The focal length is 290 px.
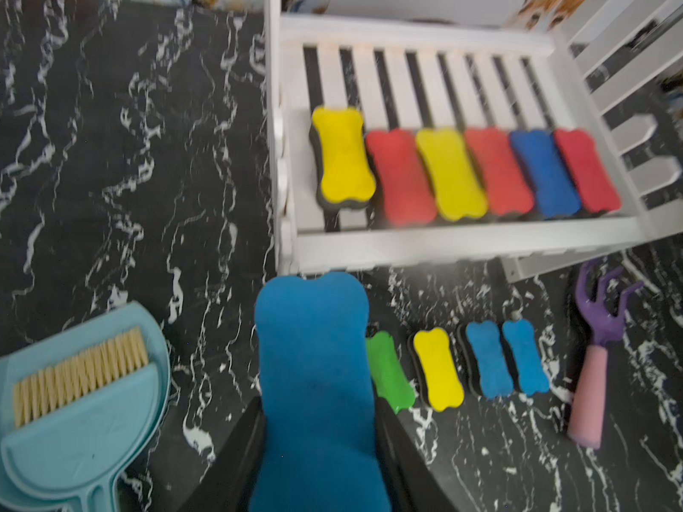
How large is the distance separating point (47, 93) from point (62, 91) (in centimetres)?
1.6

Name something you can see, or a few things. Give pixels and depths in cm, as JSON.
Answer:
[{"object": "blue eraser", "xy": [313, 354], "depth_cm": 9.0}]

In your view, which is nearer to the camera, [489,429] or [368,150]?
[368,150]

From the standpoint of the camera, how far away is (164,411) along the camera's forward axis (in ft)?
0.834

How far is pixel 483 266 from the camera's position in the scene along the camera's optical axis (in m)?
0.369

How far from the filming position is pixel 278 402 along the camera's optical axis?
0.281 ft

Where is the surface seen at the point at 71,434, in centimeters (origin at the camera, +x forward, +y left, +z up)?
(22.5, 22.4, -13.9)

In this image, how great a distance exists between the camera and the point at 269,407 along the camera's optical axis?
0.280 ft

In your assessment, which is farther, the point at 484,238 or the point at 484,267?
the point at 484,267

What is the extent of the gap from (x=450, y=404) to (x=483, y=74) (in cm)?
30.0

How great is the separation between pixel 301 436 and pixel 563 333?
39.6 centimetres

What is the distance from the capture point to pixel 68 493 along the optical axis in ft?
0.688

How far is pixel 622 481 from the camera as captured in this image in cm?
32.9

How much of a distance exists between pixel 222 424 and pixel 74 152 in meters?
0.325

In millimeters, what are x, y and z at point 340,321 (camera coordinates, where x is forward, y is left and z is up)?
(93, 1, -20)

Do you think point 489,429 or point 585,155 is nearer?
point 585,155

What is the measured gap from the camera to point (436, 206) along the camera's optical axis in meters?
0.198

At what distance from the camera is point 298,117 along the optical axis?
0.724 feet
